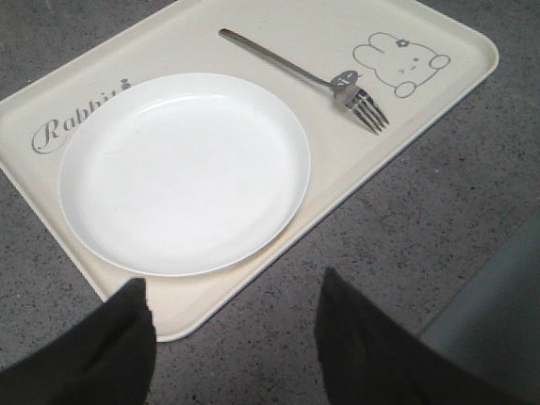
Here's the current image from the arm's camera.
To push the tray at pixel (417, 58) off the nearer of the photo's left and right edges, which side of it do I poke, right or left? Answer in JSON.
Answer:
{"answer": "left"}
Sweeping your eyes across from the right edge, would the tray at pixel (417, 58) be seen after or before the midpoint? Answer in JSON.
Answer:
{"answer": "before"}
